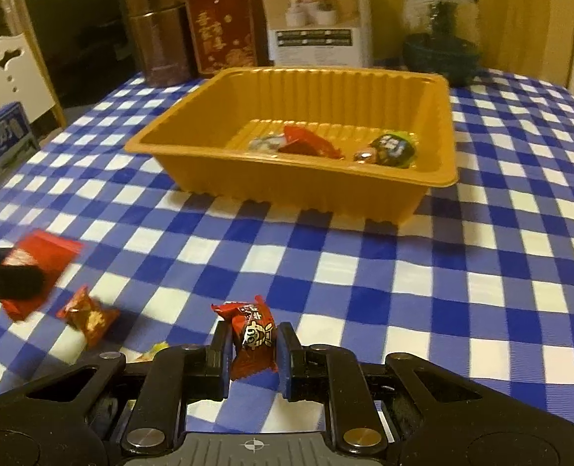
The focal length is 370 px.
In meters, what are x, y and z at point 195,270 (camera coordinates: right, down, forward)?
(-0.069, 0.028, 0.274)

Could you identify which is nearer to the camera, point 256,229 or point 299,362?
point 299,362

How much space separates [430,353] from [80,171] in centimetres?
42.4

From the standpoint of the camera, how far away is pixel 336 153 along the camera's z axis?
1.108 feet

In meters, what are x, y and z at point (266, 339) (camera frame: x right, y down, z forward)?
(-0.007, 0.039, 0.132)

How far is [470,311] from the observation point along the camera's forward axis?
222 millimetres

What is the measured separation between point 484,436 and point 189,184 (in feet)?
1.055

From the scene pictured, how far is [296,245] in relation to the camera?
282mm

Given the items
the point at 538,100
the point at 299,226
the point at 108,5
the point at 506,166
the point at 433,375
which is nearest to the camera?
the point at 433,375

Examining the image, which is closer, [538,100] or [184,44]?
[538,100]

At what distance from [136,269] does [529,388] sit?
296mm

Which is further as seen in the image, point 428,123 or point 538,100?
point 538,100

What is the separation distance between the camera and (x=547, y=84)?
0.518 metres

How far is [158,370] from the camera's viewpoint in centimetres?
7.7

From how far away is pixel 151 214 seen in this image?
0.328 metres

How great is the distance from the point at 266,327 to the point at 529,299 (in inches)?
7.94

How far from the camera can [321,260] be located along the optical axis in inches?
10.60

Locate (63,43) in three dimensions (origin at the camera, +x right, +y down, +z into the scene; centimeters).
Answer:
(-57.1, -50.7, 74.4)

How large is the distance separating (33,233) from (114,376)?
0.174 meters

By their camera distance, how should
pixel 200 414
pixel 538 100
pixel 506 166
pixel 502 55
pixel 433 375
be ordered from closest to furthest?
pixel 433 375, pixel 200 414, pixel 506 166, pixel 538 100, pixel 502 55

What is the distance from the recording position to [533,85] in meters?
0.509

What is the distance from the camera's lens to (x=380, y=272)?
255mm
